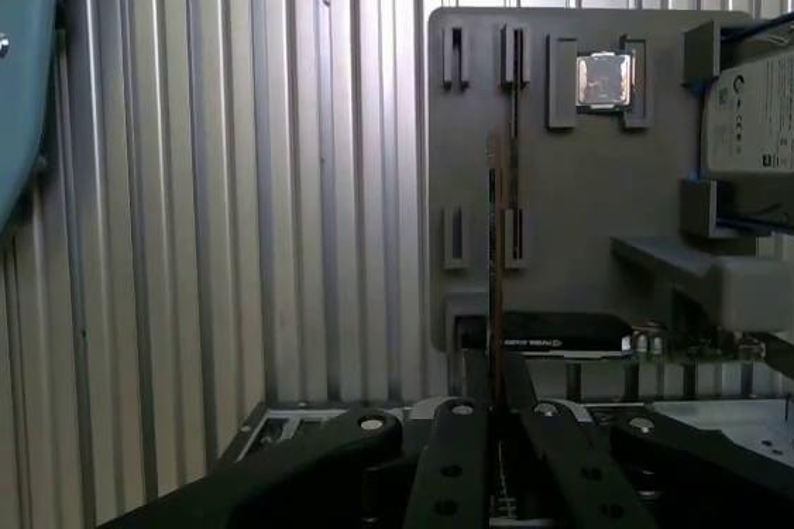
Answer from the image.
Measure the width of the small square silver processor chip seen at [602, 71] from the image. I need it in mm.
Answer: About 34 millimetres.
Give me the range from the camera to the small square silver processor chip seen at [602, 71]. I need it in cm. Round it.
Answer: Depth: 34 centimetres.
